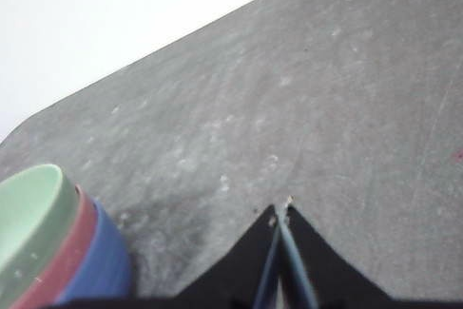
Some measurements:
L/R of the blue bowl at (103, 276) w.r.t. gripper:
left
Fingers up or down in cam image for the blue bowl at (103, 276):
down
the green bowl at (22, 219) sideways distance from gripper:
212 millimetres to the left
Vertical direction from the tool axis to the green bowl at (22, 219) in wrist view:
down
